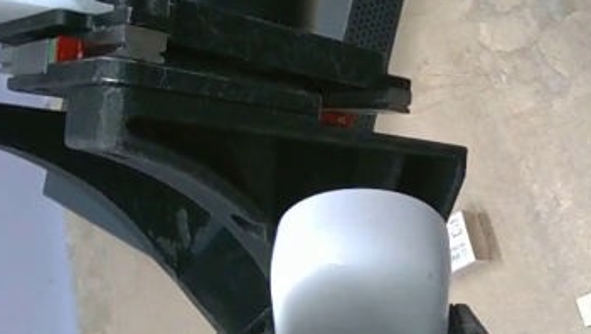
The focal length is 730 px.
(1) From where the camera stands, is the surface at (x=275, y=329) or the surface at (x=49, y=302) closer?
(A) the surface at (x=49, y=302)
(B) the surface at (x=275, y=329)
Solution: B
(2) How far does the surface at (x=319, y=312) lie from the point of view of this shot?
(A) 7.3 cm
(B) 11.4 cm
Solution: B
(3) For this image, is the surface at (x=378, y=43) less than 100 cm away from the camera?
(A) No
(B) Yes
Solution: B
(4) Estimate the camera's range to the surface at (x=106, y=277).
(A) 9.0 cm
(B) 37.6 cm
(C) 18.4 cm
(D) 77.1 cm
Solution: D
